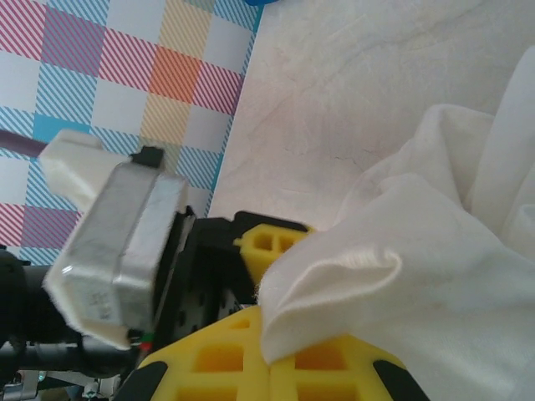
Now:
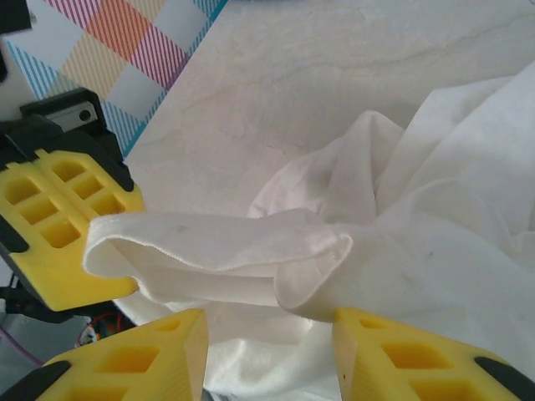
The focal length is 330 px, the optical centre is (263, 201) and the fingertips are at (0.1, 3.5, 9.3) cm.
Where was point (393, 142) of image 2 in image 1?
[478, 138]
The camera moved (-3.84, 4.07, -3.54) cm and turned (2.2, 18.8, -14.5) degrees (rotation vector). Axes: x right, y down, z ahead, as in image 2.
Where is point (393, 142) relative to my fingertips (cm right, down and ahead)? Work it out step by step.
In image 1: (478, 138)
Lens distortion: small
With the camera's turn undone = (478, 138) rotated by (-2.2, -18.8, 14.5) degrees = (353, 194)
Parallax in y = 194 − 142 = 52 px
Pixels from centre = 194 − 201 = -7 px
Depth = (focal length × move down − pixels from centre × move ahead) ÷ parallax = (330 × 4.07 − (-7) × (-3.54)) ÷ 52 = (1343.1 − 24.78) ÷ 52 = 1318.32 ÷ 52 = 25.4 cm
Right of the camera = (x − centre x) × depth ÷ focal length = (393 − 263) × 25.4 ÷ 330 = 10.0 cm
Down from the camera = (y − centre y) × depth ÷ focal length = (142 − 201) × 25.4 ÷ 330 = -4.5 cm
From the fingertips = (right, down, depth) − fingertips = (10.0, -4.5, 25.4) − (0.1, 3.5, 9.3) = (9.9, -8.0, 16.1) cm
Between the fingers? no
